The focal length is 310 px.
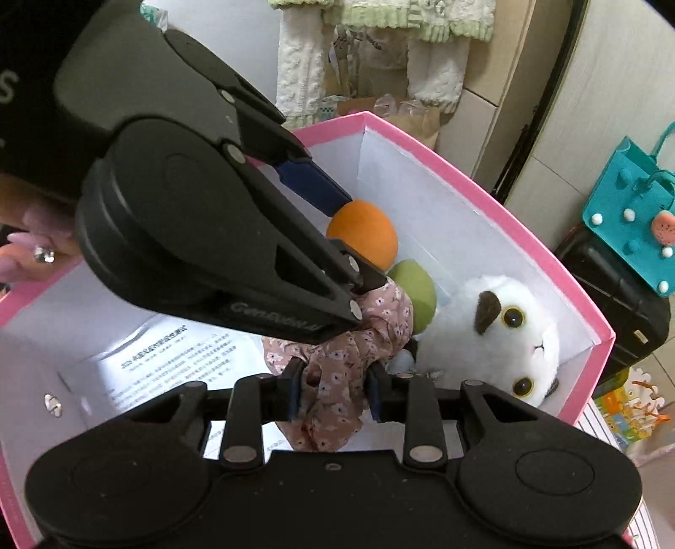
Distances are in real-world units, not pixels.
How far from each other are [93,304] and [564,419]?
0.253m

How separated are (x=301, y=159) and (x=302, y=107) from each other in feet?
2.149

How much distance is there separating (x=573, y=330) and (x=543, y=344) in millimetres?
35

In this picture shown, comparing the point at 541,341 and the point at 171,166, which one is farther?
the point at 541,341

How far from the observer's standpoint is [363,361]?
0.128 metres

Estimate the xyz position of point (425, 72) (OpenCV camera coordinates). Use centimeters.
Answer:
(27.8, -66.1, 74.0)

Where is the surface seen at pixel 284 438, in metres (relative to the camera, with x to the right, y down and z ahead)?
(-0.030, 0.089, 0.176)

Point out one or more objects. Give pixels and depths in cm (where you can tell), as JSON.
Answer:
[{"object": "green egg", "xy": [415, 291]}, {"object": "orange egg", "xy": [362, 236], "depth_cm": 15.8}, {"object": "pink floral scrunchie", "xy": [338, 372], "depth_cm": 11.8}, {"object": "printed paper sheet", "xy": [169, 358], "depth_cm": 20.1}]

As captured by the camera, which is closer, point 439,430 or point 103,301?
point 439,430

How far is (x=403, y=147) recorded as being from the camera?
0.179 metres

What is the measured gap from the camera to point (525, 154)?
69.0 centimetres

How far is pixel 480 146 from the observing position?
2.883ft

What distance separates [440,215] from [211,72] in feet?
0.489

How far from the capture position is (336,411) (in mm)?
111

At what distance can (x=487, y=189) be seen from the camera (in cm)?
106.5

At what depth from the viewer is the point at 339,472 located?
0.053m

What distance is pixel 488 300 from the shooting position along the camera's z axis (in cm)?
12.8

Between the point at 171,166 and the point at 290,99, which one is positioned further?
the point at 290,99
